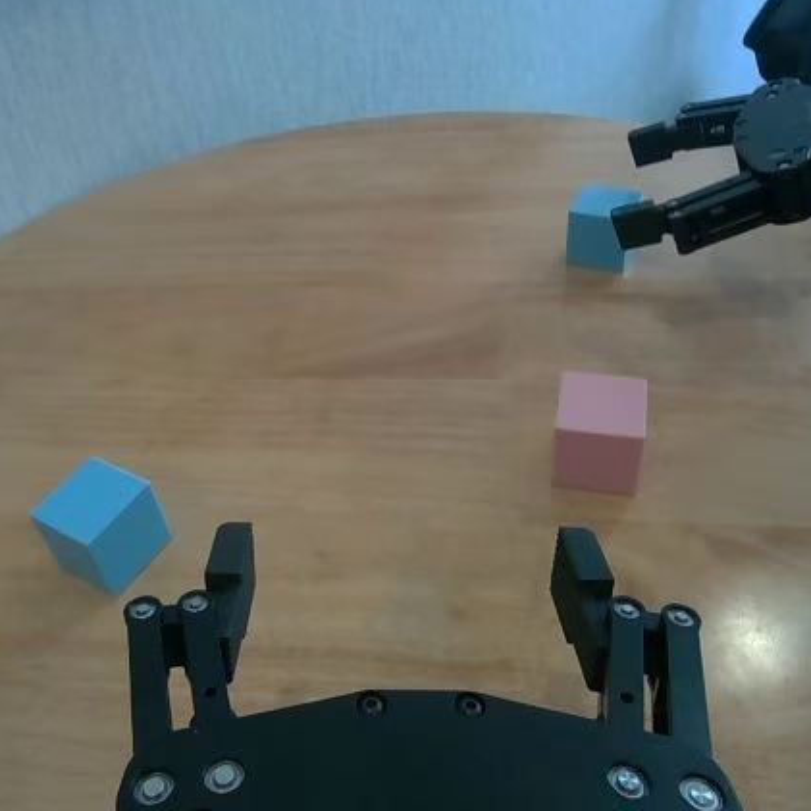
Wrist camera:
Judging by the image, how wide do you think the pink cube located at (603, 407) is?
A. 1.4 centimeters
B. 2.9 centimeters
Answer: B
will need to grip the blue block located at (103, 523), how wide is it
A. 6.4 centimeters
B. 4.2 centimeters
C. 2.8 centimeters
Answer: B
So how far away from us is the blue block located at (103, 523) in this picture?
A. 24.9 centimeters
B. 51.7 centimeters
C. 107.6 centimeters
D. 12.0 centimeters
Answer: A
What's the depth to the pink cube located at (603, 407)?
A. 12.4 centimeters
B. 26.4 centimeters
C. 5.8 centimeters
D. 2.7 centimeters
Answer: B
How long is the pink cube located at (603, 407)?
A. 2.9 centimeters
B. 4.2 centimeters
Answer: B
